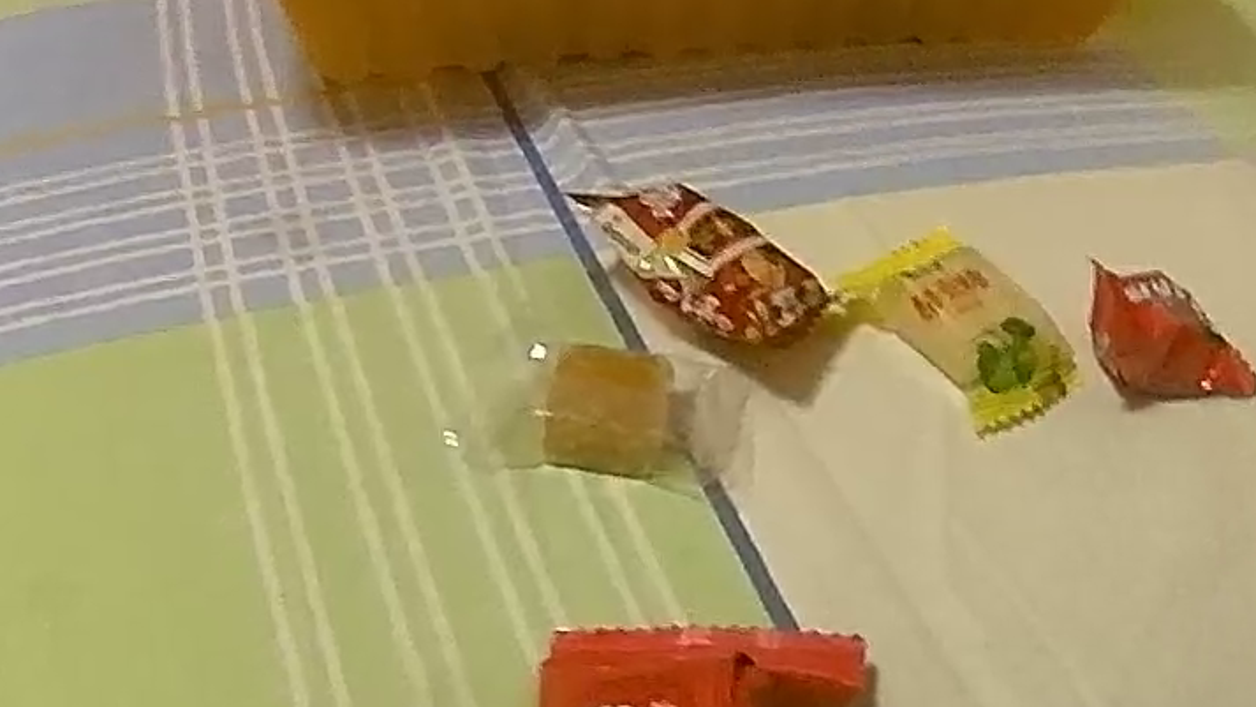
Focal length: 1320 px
**Question:** If the image were flipped only top to bottom, which side of the dark red candy at [721, 260] would the yellow-green candy at [975, 332] be on, left or right?
**Answer:** right

**Question:** Project the centers of the yellow-green candy at [975, 332] and the dark red candy at [721, 260] onto the image's horizontal axis. Which end of the resulting interval, left or right, comes from the yellow-green candy at [975, 332]?
**Answer:** right

